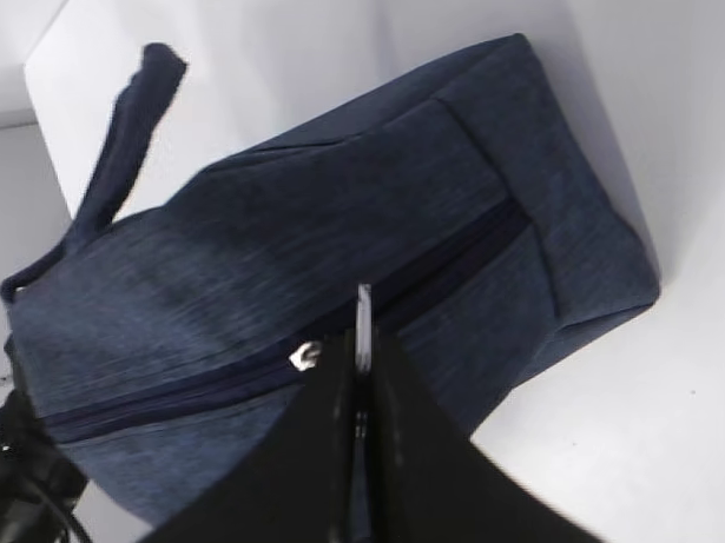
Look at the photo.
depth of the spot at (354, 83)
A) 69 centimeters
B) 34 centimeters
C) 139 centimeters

B)

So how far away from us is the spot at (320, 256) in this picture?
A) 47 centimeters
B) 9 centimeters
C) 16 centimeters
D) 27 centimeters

C)

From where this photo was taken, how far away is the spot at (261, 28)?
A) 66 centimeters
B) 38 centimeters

B)

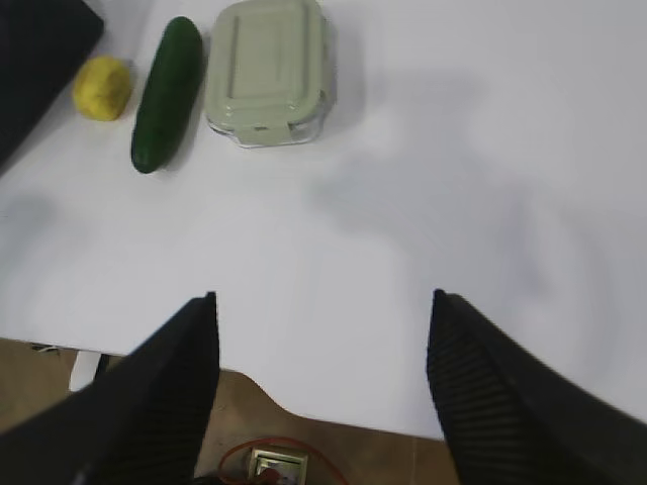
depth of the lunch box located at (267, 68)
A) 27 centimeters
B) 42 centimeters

B)

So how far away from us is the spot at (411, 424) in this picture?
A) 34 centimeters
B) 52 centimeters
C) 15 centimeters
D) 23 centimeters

A)

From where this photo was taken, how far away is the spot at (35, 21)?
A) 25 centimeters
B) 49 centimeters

B)

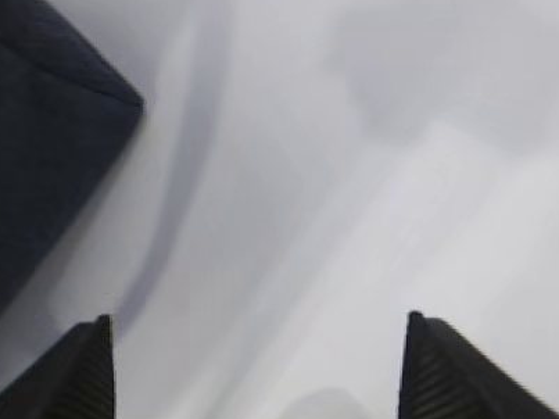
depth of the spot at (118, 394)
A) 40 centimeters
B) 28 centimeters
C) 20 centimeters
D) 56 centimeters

B)

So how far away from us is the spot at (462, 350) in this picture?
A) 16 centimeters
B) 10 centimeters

B)

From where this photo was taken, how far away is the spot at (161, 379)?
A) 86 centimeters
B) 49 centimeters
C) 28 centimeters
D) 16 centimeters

C)

